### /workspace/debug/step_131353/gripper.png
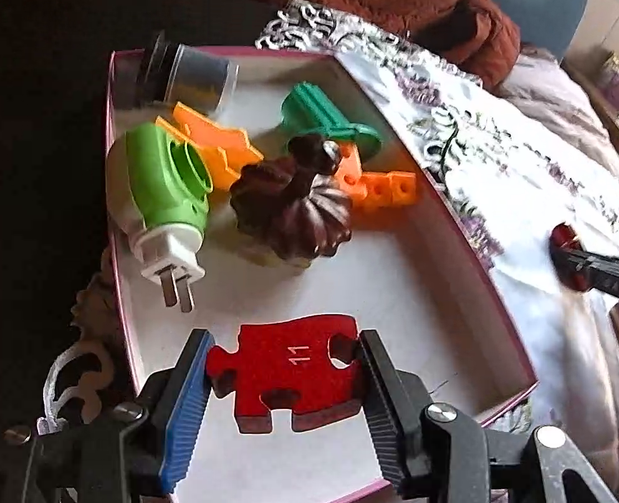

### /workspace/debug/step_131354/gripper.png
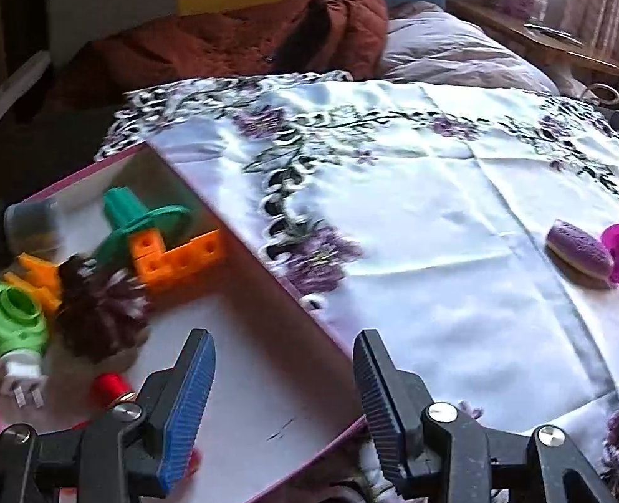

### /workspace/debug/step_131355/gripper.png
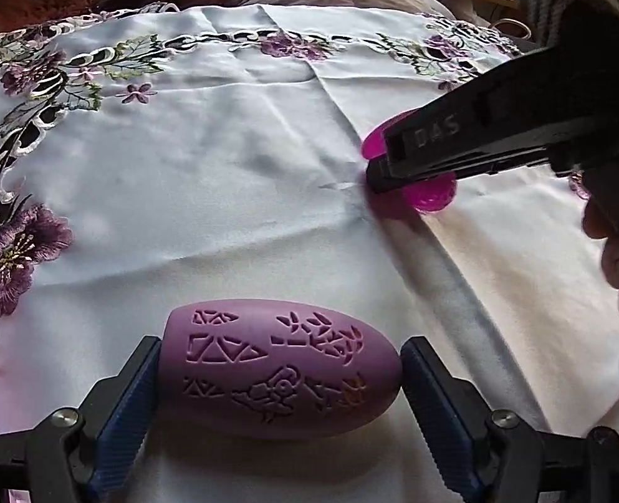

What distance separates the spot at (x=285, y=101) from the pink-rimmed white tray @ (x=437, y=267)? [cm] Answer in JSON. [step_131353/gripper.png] {"value_cm": 15.1}
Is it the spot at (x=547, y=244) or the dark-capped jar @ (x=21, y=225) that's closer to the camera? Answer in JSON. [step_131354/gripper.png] {"value": "dark-capped jar @ (x=21, y=225)"}
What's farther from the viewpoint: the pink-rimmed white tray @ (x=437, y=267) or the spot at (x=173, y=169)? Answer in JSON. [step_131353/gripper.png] {"value": "pink-rimmed white tray @ (x=437, y=267)"}
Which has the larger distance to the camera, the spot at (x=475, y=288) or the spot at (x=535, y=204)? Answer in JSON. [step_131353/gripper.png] {"value": "spot at (x=535, y=204)"}
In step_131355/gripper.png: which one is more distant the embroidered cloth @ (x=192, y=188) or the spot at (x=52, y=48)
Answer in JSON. {"value": "spot at (x=52, y=48)"}
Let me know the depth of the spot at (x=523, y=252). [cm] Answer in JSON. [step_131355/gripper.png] {"value_cm": 19.0}
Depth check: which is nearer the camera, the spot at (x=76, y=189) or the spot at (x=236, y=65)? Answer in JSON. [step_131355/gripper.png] {"value": "spot at (x=76, y=189)"}
